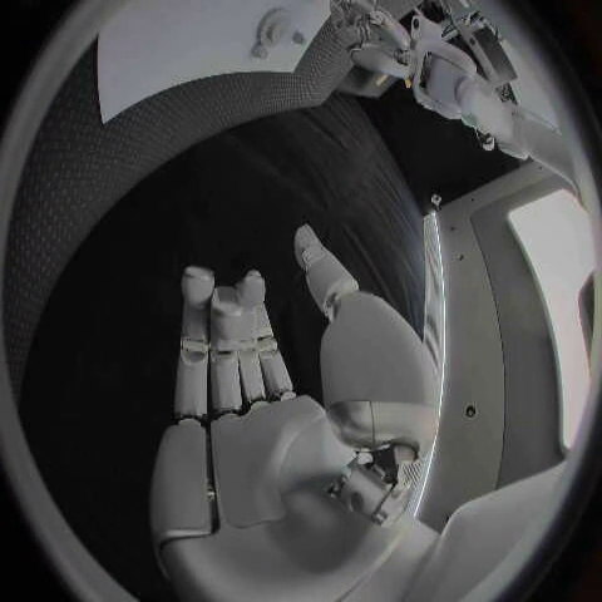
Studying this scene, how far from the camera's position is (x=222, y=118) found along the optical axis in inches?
9.54

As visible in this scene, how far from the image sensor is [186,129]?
0.621 ft

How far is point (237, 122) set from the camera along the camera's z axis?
29.0cm

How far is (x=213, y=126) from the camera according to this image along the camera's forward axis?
0.240 meters
